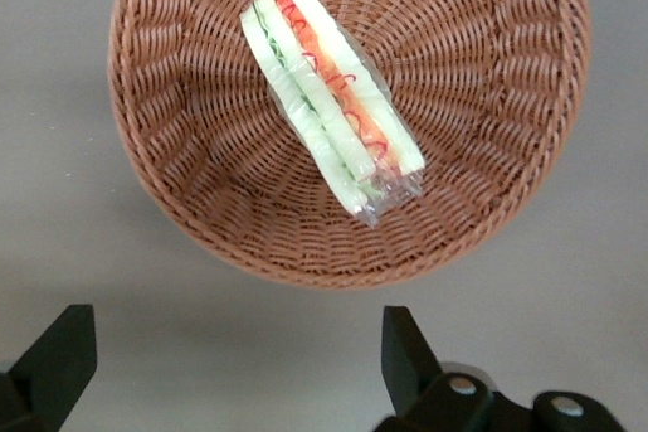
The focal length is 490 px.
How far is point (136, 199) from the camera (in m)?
0.386
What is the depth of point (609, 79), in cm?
35.3
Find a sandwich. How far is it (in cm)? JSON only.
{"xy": [329, 106], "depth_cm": 25.5}
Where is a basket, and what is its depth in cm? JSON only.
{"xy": [189, 137], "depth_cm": 35.1}
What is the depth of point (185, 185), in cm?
33.7
